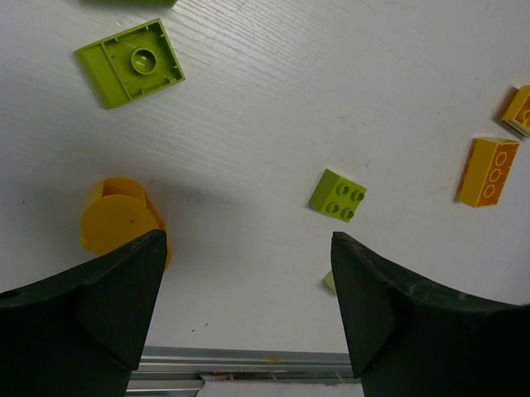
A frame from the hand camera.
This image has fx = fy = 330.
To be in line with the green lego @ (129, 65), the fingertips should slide 0.06 meters left.
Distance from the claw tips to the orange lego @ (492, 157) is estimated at 0.26 meters.
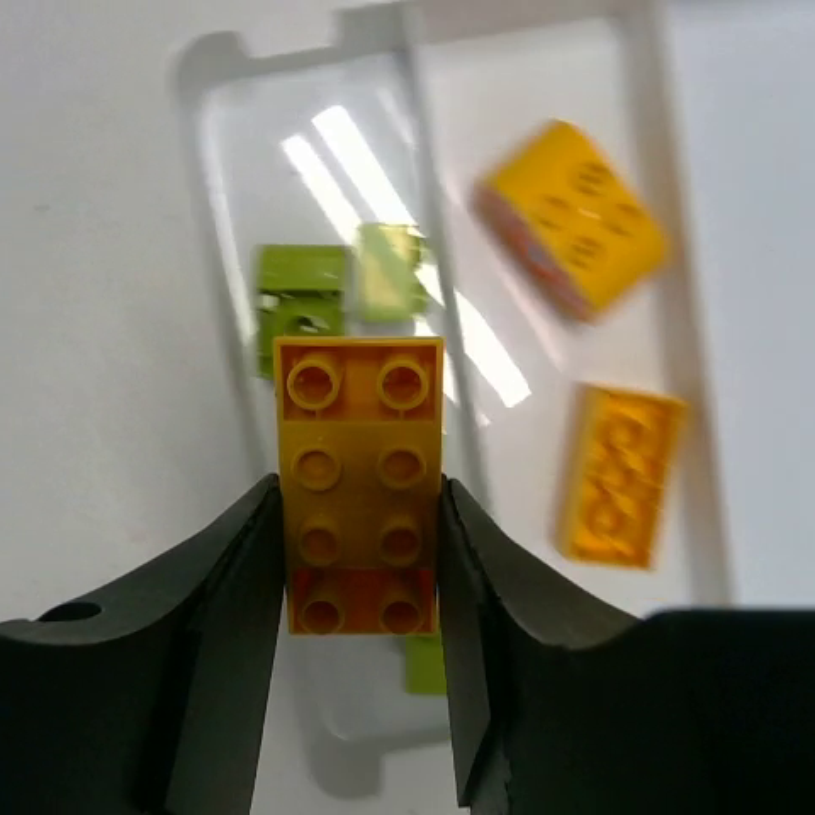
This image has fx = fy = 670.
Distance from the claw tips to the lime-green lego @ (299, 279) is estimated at 0.10 meters.
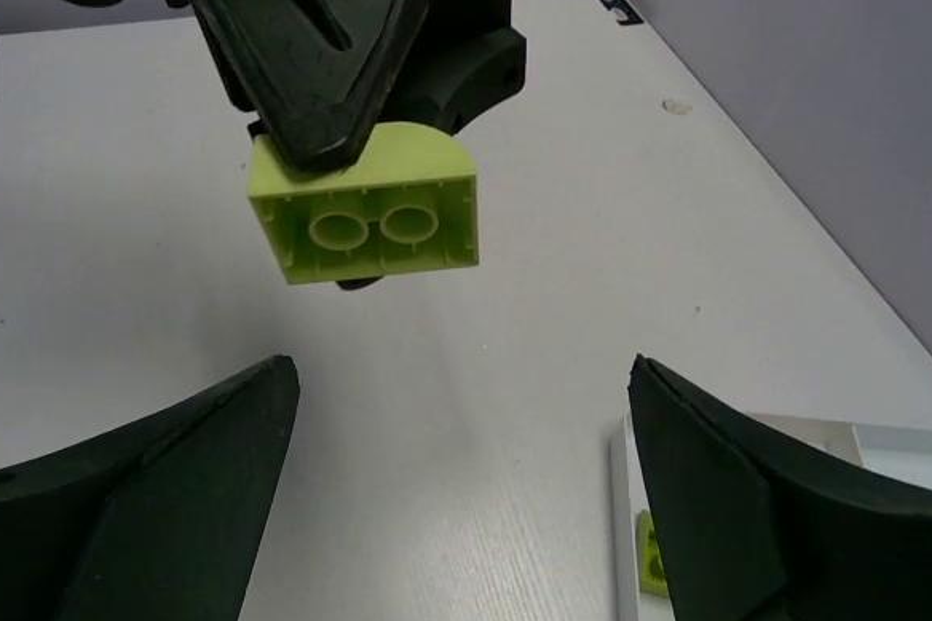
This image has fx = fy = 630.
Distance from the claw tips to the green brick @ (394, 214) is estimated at 0.04 meters.
